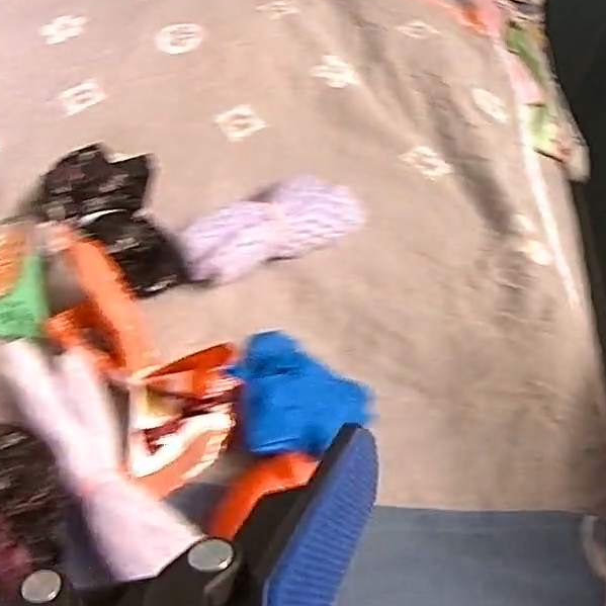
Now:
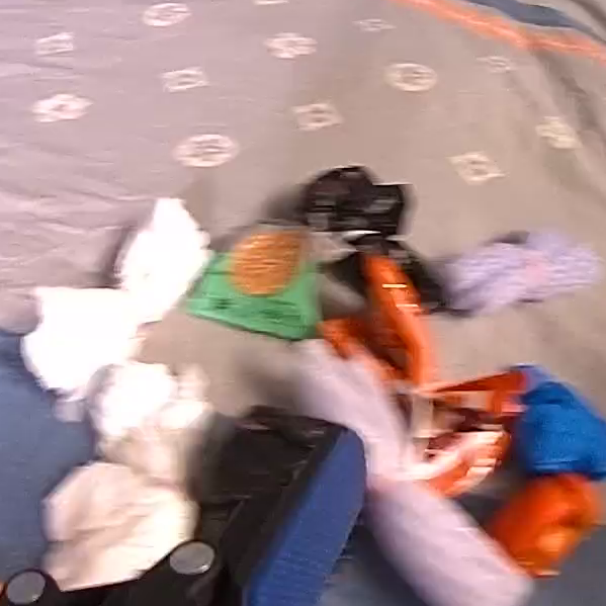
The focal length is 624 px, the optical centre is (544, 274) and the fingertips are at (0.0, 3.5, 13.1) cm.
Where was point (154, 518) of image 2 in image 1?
out of view
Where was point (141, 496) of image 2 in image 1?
out of view
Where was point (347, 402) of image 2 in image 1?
[45, 402]
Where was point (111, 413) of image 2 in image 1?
out of view
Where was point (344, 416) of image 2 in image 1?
[41, 418]
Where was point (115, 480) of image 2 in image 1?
out of view
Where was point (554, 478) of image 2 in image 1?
[275, 459]
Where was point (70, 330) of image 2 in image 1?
out of view
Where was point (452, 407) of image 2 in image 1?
[165, 392]
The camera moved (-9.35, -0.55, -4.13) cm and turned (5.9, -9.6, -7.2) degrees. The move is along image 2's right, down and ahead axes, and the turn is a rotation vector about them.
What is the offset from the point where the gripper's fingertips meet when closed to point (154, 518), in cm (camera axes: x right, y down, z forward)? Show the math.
In image 1: out of view, so can't triangulate
Depth ≈ 20.0 cm
Right of the camera ≈ -15.6 cm
Down from the camera ≈ 9.8 cm
Offset = (right, down, depth) − fingertips = (-15.6, 9.8, 20.0) − (0.0, 3.5, 13.1) = (-15.6, 6.3, 6.9) cm
Is that point where the fingertips would close? no
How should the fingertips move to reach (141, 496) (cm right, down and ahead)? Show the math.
In image 1: out of view, so can't triangulate
Depth ≈ 20.4 cm
Right of the camera ≈ -16.5 cm
Down from the camera ≈ 9.0 cm
Offset = (right, down, depth) − fingertips = (-16.5, 9.0, 20.4) − (0.0, 3.5, 13.1) = (-16.5, 5.5, 7.3) cm
Is that point where the fingertips would close? no
